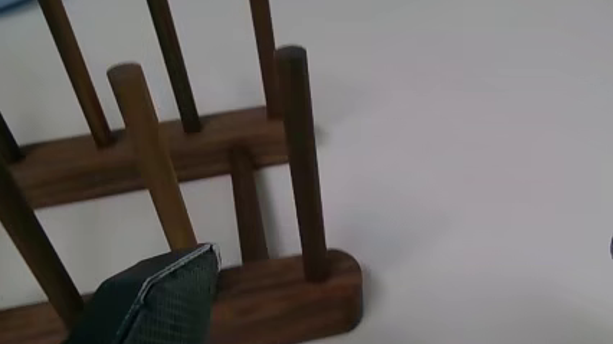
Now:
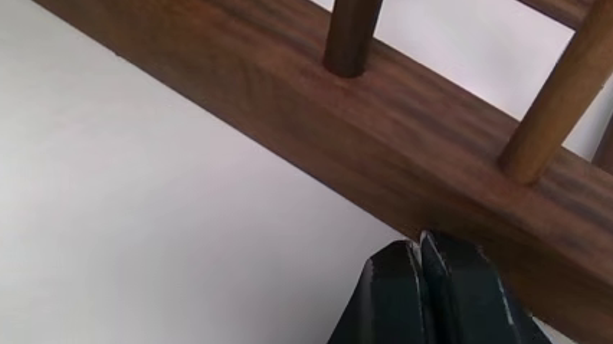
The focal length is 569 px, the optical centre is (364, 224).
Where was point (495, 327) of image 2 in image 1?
on the gripper
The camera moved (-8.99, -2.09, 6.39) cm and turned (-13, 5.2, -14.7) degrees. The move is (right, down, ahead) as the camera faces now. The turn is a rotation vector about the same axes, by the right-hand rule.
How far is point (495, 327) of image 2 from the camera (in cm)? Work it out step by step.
Match in image 1: it moves with the camera, so can't triangulate
Depth by eye ~ 6.8 cm
